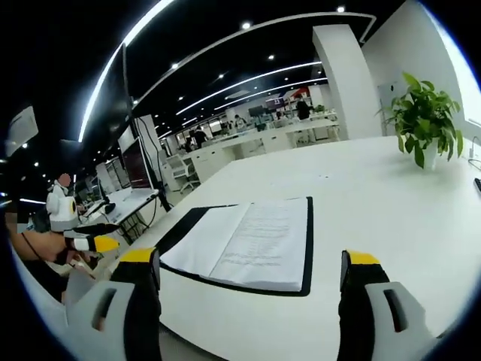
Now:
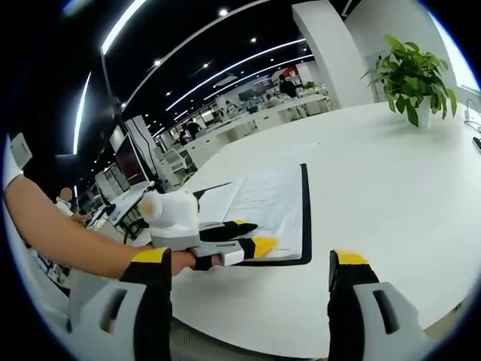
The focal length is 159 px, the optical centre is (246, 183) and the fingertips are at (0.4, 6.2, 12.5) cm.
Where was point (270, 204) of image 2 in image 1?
[274, 235]
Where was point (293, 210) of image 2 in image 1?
[297, 244]
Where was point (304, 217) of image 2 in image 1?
[306, 252]
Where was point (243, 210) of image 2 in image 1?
[247, 238]
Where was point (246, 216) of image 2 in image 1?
[251, 244]
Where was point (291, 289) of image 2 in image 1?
[288, 316]
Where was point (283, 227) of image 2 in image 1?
[286, 259]
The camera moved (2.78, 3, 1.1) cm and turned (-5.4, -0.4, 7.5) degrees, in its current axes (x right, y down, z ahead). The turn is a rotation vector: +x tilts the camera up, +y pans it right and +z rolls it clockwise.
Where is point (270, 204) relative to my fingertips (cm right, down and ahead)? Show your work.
Same point in image 1: (274, 235)
Lens distortion: too large to triangulate
Depth ≈ 34.8 cm
Right of the camera = (x − centre x) × depth / focal length = (270 − 246) × 34.8 / 159 = 5.3 cm
Down from the camera = (y − centre y) × depth / focal length = (204 − 183) × 34.8 / 159 = 4.6 cm
Offset = (right, down, depth) − fingertips = (5.3, 4.6, 34.8) − (0.4, 6.2, 12.5) = (4.9, -1.6, 22.3) cm
Is that point where the fingertips would close? no
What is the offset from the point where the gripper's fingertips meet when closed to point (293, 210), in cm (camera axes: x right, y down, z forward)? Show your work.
Same point in image 1: (297, 244)
Lens distortion: too large to triangulate
Depth ≈ 29.8 cm
Right of the camera ≈ 9.1 cm
Down from the camera ≈ 5.3 cm
Offset = (right, down, depth) − fingertips = (9.1, 5.3, 29.8) − (0.4, 6.2, 12.5) = (8.7, -0.9, 17.3) cm
Is that point where the fingertips would close? no
